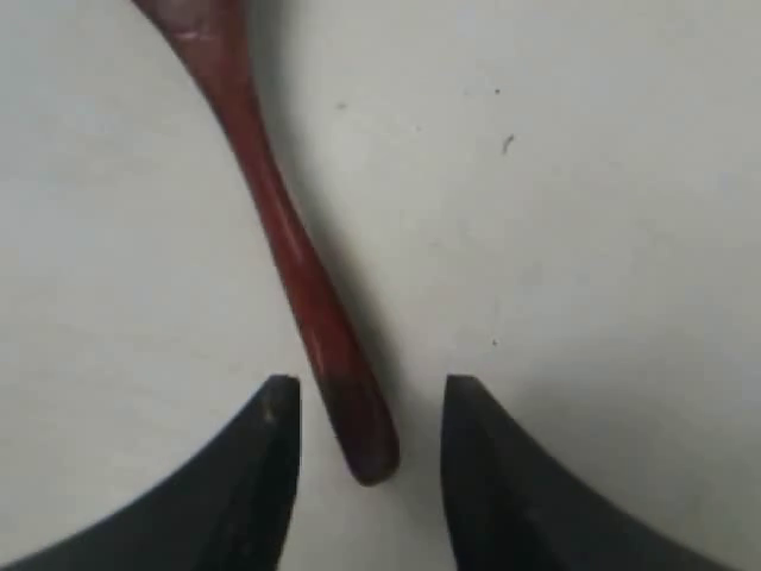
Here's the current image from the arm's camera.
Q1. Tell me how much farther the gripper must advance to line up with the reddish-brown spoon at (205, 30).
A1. 2.1 cm

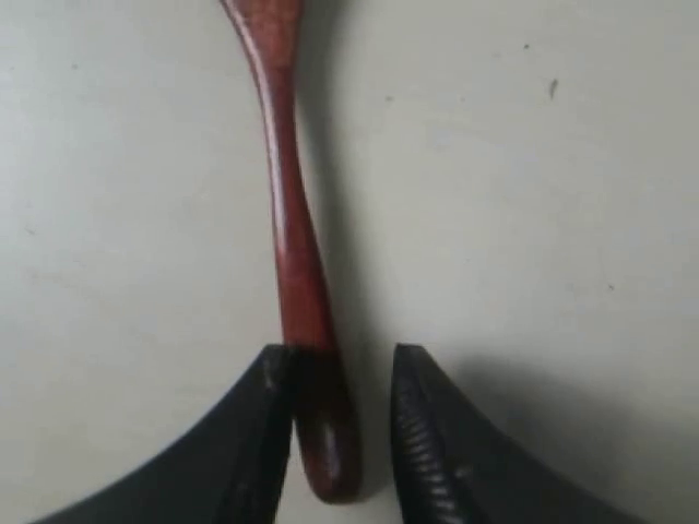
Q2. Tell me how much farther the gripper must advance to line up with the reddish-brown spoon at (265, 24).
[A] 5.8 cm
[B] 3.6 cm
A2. [B]

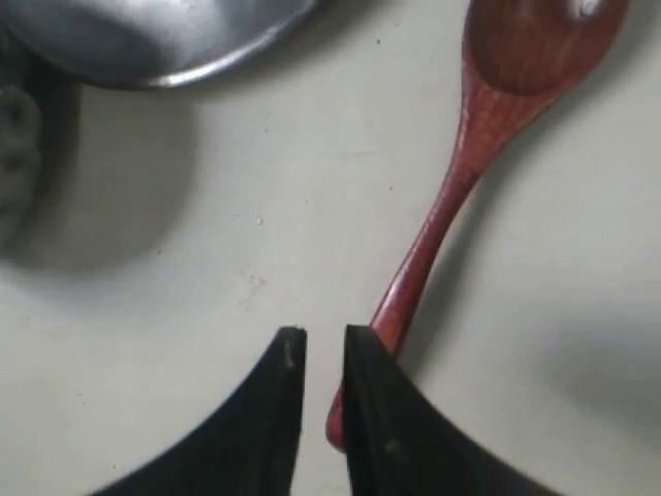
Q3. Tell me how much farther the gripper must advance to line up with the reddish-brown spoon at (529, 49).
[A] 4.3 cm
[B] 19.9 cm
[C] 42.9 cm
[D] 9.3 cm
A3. [A]

